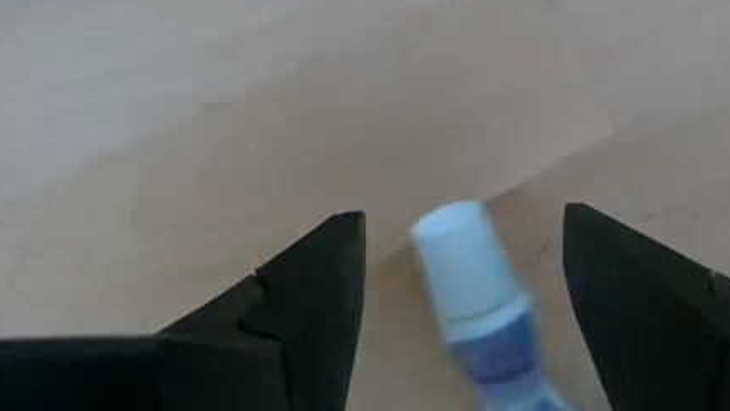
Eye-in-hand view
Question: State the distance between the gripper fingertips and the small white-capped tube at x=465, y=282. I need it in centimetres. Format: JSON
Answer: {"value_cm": 1.4}

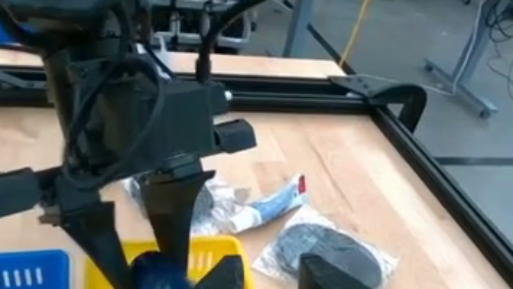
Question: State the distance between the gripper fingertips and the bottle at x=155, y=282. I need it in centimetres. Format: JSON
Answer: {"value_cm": 17.4}

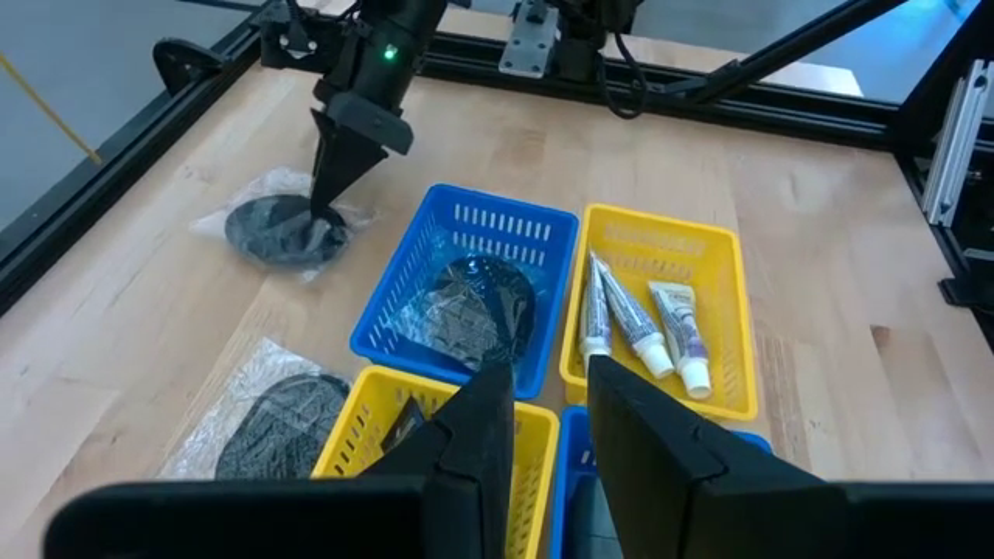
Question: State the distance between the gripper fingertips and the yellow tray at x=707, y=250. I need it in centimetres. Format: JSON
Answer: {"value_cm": 30.3}

